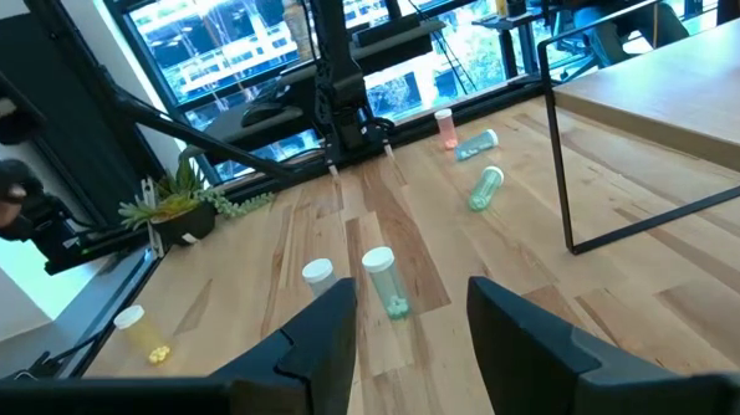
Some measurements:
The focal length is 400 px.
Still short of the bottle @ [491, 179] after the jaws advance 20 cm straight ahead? yes
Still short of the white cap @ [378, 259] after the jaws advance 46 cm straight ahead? no
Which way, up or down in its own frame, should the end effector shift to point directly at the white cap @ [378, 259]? Move the gripper down.
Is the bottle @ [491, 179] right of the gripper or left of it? That's right.
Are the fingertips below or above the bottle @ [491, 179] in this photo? The fingertips appear below the bottle @ [491, 179] in the photo.
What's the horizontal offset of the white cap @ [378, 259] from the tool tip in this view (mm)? 13 mm left, approximately.
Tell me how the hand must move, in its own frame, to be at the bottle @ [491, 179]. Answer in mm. Go 122 mm right, 64 mm down and 375 mm forward.
